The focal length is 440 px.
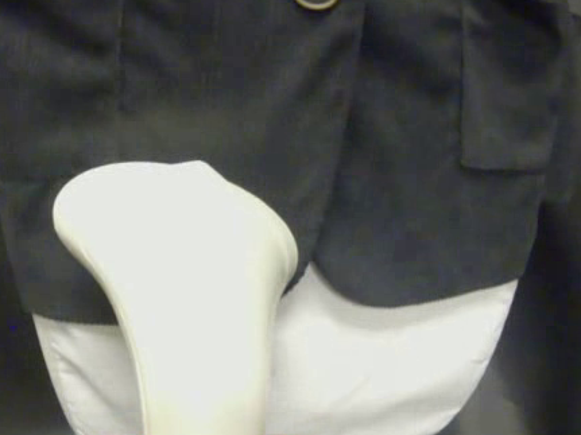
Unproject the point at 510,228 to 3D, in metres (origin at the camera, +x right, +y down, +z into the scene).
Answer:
(0.150, 0.003, 0.267)

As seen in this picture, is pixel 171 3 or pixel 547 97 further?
pixel 547 97

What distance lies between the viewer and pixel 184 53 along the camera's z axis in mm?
185

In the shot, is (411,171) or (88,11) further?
(411,171)

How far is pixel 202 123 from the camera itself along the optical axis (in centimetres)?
19.5

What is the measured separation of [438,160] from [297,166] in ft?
0.278

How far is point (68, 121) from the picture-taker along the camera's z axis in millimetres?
181

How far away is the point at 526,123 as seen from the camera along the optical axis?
24.1 cm

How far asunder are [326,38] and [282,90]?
0.131 ft

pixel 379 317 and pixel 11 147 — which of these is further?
pixel 379 317

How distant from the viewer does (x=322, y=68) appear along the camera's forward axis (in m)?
0.202

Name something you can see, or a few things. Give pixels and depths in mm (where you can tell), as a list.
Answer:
- garment steamer [181,326]
- dark jacket [201,57]: 187 mm

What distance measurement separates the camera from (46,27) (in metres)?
0.163

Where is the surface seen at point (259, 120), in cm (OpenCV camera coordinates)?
(-1.3, -5.3, 20.0)

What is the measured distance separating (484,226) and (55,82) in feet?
0.846

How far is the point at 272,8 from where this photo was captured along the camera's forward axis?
0.187 meters

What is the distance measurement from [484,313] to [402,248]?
10.8 centimetres

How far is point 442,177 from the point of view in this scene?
240 millimetres
